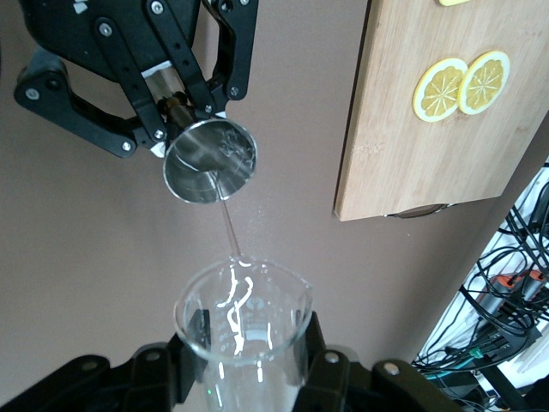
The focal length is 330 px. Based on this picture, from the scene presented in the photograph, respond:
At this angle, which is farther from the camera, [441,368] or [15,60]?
[441,368]

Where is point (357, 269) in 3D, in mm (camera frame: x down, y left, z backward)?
(89, -115, -475)

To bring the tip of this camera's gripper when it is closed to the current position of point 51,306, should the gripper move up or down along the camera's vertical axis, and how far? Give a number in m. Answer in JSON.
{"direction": "down", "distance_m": 0.048}

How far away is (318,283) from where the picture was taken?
469 mm

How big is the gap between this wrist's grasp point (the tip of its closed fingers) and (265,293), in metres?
0.03

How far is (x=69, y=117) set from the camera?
14.4 centimetres

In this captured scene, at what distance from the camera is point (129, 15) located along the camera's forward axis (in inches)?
5.33

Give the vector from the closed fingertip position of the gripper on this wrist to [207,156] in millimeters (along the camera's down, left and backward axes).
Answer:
(-86, 26, -10)

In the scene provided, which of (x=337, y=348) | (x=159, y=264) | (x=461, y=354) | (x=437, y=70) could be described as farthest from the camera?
(x=461, y=354)

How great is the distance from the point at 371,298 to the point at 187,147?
17.72 inches

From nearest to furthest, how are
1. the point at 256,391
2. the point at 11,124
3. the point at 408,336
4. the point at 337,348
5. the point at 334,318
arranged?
the point at 256,391
the point at 11,124
the point at 334,318
the point at 337,348
the point at 408,336

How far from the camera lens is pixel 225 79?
0.555 feet

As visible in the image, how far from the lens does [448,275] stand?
0.56 meters

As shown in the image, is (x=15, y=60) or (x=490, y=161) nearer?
(x=15, y=60)

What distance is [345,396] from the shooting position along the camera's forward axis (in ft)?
0.31

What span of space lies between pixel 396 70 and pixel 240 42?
183mm

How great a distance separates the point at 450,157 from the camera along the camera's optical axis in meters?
0.37

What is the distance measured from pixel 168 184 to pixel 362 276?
38.1 centimetres

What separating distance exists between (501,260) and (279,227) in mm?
447

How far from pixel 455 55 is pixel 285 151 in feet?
0.57

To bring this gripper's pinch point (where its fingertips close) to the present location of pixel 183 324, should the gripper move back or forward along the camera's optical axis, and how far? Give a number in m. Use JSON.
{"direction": "back", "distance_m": 0.027}

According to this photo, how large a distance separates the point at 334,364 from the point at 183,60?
0.14 meters

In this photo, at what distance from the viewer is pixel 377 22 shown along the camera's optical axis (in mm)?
261

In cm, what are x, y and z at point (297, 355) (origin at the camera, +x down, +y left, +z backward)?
(6.5, -0.9, -14.4)

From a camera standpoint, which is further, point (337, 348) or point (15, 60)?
point (337, 348)

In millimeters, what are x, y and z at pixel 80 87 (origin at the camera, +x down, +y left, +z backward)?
(-89, 145, -243)

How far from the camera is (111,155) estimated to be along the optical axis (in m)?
0.28
